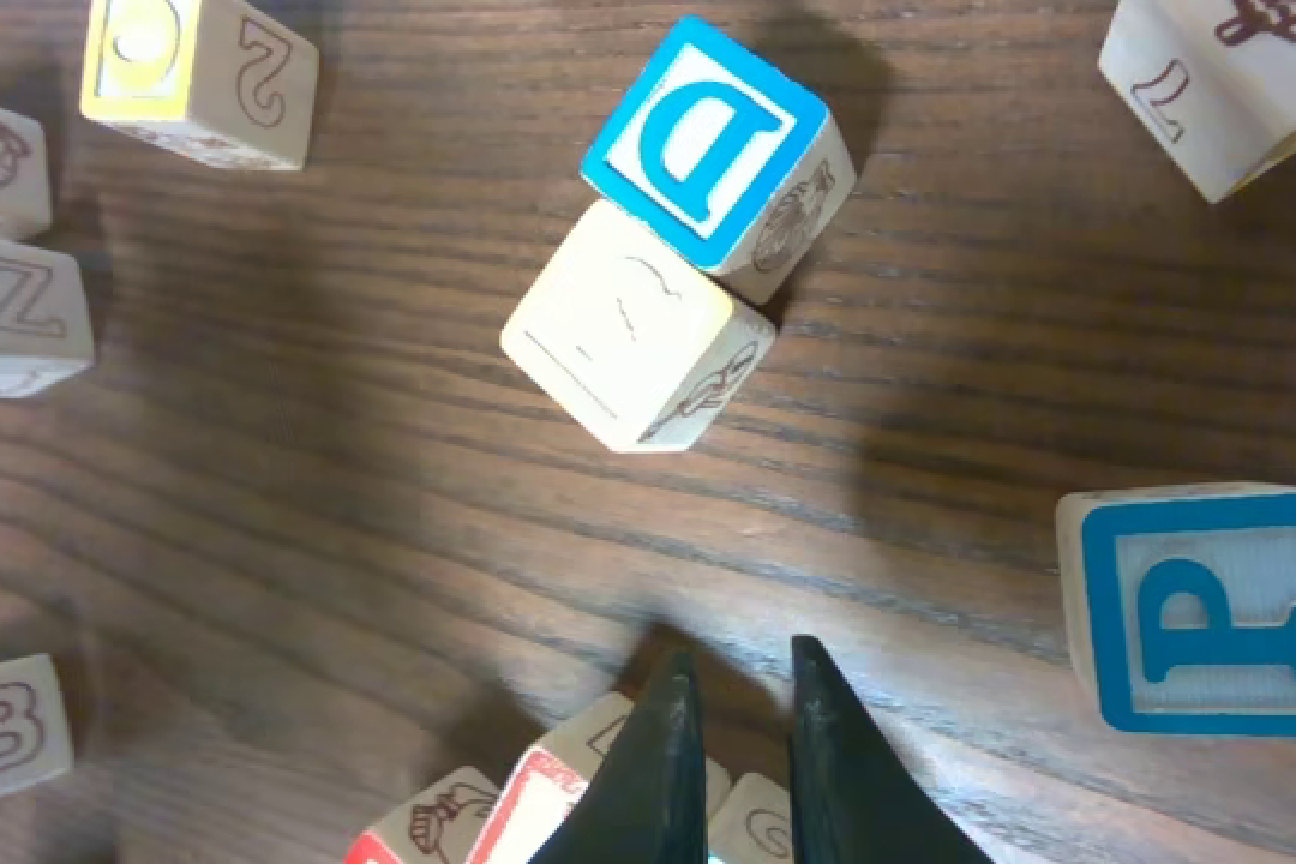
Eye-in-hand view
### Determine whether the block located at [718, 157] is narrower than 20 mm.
no

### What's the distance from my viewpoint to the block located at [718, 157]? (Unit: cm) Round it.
12

